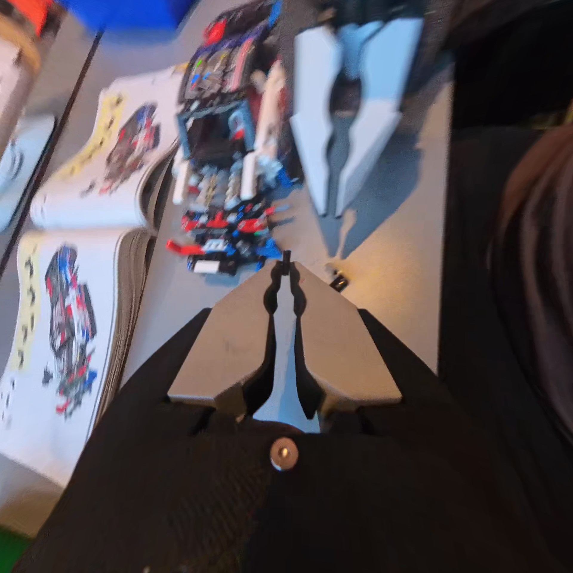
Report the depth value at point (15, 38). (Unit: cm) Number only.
36.4
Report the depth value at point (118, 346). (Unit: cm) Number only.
24.3
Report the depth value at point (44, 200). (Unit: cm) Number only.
30.9
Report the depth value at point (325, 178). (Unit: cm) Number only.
15.5
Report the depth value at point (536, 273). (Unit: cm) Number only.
18.2
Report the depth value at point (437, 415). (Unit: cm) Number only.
6.0
